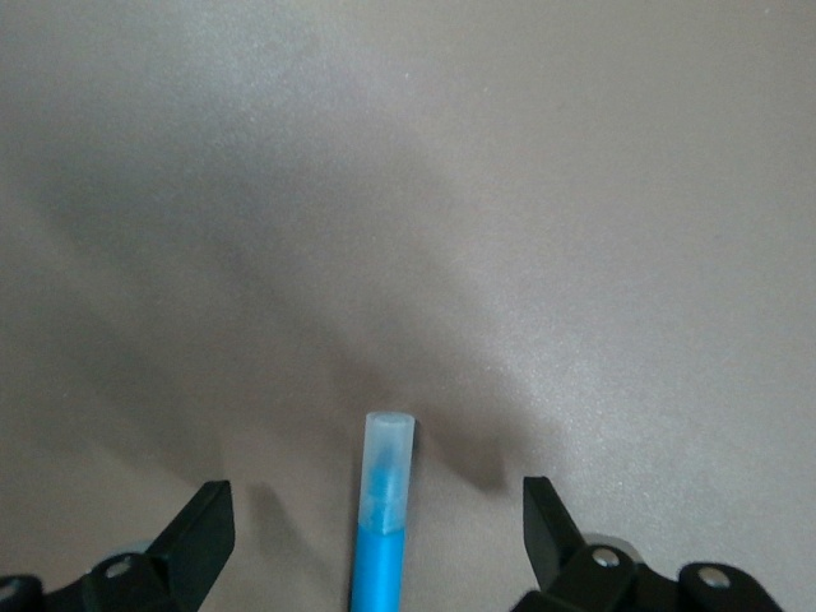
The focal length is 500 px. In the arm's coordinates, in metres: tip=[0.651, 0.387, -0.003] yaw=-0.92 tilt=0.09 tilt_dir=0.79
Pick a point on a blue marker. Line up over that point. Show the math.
Blue marker: at (384, 511)
Where the gripper would land: (378, 487)
Error right in the picture ≈ 0.003 m
Error up in the picture ≈ -0.003 m
Picture right, in the arm's axes = (cos(yaw), sin(yaw)) = (cos(-0.92), sin(-0.92)) = (0.606, -0.796)
Picture up, in the arm's axes = (-sin(yaw), cos(yaw)) = (0.796, 0.606)
Move = error right * picture right + error up * picture up = 0.003 * (0.606, -0.796) + (-0.003) * (0.796, 0.606) = (-0.001, -0.004) m
New position = tip + move = (0.651, 0.387) + (-0.001, -0.004) = (0.650, 0.383) m
Distance to move = sqrt((-0.001)^2 + (-0.004)^2) = 0.004 m
Lined up to begin with (within 0.02 m)? 0.004 < 0.02, so yes
